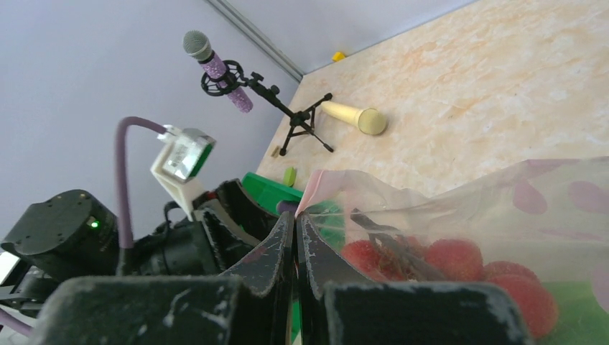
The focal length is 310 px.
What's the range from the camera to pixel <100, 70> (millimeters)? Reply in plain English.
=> Along the camera's viewing axis, pixel <100, 70> is 716 millimeters out.
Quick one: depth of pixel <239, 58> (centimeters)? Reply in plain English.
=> From the viewpoint of this photo, pixel <239, 58> is 92.6 centimeters away.
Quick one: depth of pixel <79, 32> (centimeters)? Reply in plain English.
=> The distance between the lens and pixel <79, 32> is 69.3 centimeters.
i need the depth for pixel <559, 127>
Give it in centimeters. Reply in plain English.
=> The range from the camera to pixel <559, 127> is 35.0 centimeters.
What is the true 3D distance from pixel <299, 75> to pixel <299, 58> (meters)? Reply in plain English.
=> The Euclidean distance from pixel <299, 75> to pixel <299, 58> measures 0.058 meters.
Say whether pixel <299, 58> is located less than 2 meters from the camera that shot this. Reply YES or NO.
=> YES.
